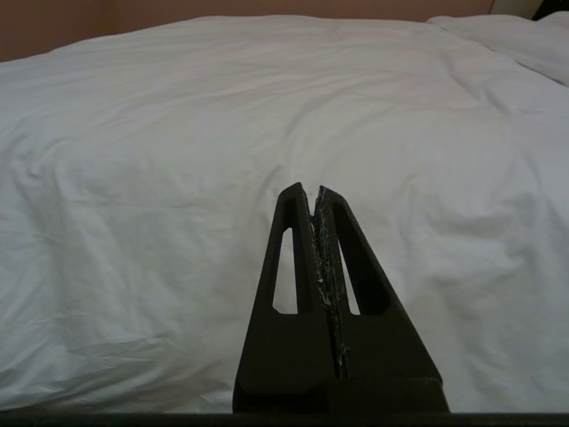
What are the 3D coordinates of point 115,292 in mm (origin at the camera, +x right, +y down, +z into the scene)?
(-200, 94, 453)

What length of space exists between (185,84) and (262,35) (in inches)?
24.18

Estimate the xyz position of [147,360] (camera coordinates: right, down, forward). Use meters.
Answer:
(-0.164, 0.175, 0.456)

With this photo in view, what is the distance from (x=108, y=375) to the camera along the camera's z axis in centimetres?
46.6

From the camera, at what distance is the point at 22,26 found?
5.824 feet

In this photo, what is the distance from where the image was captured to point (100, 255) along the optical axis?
17.98 inches

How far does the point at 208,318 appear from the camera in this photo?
1.476 ft

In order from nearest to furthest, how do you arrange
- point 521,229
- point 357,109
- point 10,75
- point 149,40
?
point 521,229, point 357,109, point 10,75, point 149,40

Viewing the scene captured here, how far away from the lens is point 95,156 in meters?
0.48

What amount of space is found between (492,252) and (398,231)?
0.344 feet

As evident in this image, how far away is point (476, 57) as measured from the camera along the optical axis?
963 millimetres

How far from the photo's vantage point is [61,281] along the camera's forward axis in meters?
0.47

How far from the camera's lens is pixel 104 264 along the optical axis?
1.496 ft

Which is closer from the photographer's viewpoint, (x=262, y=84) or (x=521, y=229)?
(x=521, y=229)

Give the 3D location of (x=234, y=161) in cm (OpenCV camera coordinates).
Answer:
(-6.0, -6.3, 46.1)

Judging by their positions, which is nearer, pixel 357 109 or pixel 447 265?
pixel 447 265

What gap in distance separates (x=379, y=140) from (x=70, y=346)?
1.511 feet

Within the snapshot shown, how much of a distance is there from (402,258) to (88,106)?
489 millimetres

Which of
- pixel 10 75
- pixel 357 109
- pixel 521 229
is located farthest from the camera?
pixel 10 75

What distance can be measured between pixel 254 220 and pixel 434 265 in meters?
0.21

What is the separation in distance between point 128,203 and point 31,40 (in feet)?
6.27

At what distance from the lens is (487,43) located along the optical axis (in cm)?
114.2
